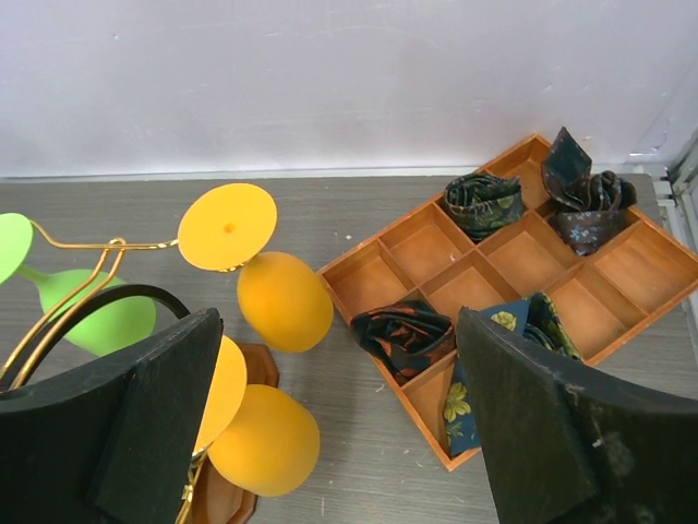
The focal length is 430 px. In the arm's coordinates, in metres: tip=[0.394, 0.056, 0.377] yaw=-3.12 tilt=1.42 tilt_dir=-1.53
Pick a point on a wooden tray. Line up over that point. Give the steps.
Wooden tray: pixel (609, 294)
Spot straight below the gripper: (398, 457)
Gap right in the image ≈ 0.241 m
Gap up in the image ≈ 0.152 m
Image right, in the arm's axes = (cos(yaw), sin(yaw)) = (cos(-3.12), sin(-3.12)) = (-1.000, -0.022)
Image up, in the arm's axes = (-sin(yaw), cos(yaw)) = (0.022, -1.000)
Move = gap right × image right + gap up × image up = 0.241 × (-1.000, -0.022) + 0.152 × (0.022, -1.000) = (-0.238, -0.157) m
Goal = tip + move = (0.394, 0.056) + (-0.238, -0.157) = (0.156, -0.101) m
Length of the move = √((-0.238)² + (-0.157)²) = 0.285 m
Lined up before the move (within 0.02 m)? 0.285 ≥ 0.02, so no
